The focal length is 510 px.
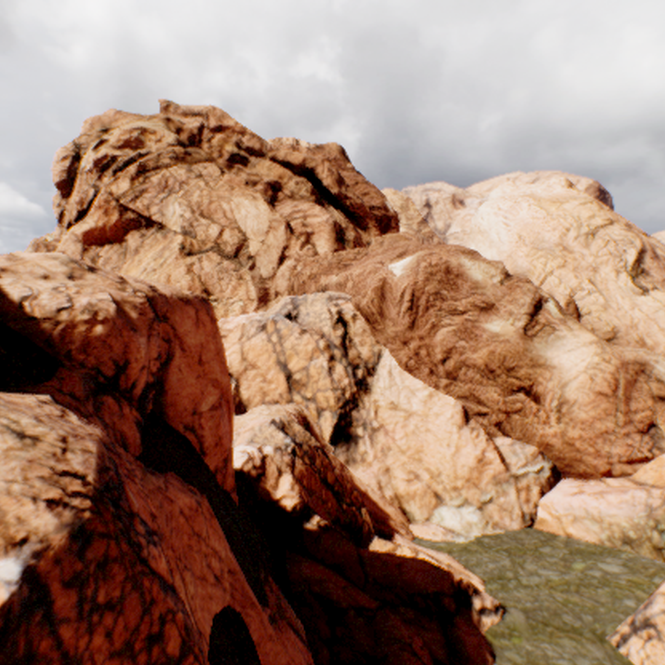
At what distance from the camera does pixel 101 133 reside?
1693 inches

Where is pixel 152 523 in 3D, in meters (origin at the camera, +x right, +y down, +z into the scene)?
(-1.49, 1.57, 4.26)

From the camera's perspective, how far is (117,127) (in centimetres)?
4361

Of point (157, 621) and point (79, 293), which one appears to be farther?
point (79, 293)

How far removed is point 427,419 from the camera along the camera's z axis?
1087 inches

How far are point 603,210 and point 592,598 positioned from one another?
2670cm

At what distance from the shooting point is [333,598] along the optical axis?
14.1m

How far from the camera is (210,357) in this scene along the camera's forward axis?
10933mm

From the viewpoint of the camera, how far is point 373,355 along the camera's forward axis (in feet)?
97.9

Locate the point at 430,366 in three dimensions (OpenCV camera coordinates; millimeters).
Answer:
(5431, 1831, 28634)

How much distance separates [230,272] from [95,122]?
2016 centimetres

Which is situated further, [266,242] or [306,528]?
[266,242]

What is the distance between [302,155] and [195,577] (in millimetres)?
45461

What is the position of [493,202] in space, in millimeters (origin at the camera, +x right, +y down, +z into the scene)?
(12782, -10498, 40726)

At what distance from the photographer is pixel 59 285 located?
7.88 meters

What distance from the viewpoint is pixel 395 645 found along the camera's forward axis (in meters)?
12.6

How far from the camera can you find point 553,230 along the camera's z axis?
3504cm

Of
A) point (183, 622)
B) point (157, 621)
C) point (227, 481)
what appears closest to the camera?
point (157, 621)

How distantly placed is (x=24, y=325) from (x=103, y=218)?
35546 millimetres

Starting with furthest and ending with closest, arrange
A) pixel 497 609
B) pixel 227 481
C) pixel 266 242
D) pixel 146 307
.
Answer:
pixel 266 242
pixel 497 609
pixel 227 481
pixel 146 307

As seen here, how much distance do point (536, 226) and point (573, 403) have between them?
50.2ft

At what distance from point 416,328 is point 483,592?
596 inches

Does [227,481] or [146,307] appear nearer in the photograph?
[146,307]
